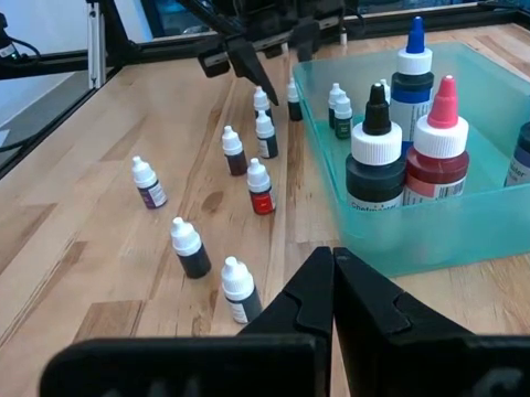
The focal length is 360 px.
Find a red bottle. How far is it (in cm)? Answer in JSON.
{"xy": [438, 156], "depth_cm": 19.7}
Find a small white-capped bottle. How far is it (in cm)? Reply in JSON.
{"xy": [148, 185], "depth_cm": 30.6}
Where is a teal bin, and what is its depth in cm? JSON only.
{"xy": [497, 222], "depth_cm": 20.7}
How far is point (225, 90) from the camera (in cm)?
52.2
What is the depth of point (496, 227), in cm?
21.2
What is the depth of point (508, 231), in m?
0.216
